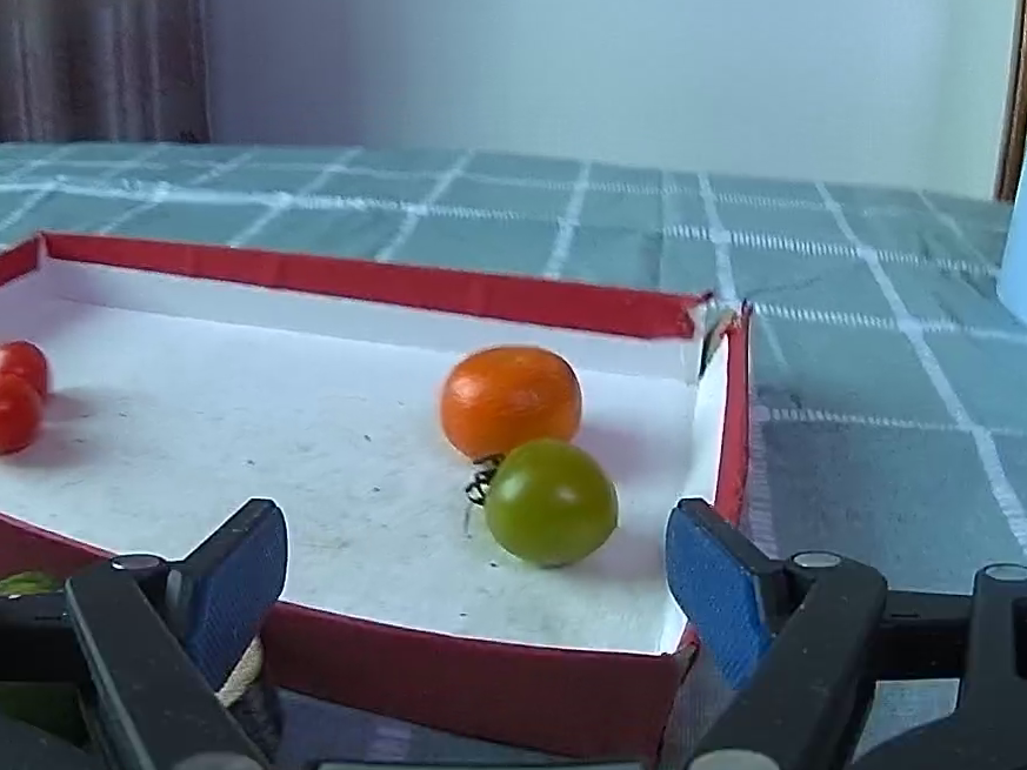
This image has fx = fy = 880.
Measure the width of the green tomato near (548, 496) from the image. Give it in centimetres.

3.4 cm.

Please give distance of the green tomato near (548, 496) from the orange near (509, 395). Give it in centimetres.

5.1 cm.

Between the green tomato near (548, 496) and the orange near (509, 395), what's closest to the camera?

The green tomato.

